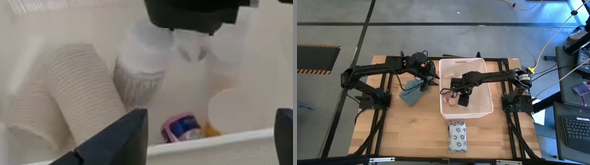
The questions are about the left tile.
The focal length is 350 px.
distance from camera to point (191, 3) (cm)? Tell me briefly. Roughly 20.6 centimeters.
Tell me the depth offset from point (113, 152) to point (29, 146). Measure in cm. Answer in a sentence. My estimate is 27.5 centimeters.
What's the z-distance of point (28, 107) from the camera (cm)? Answer in a sentence. Point (28, 107) sits about 33.5 centimeters away.
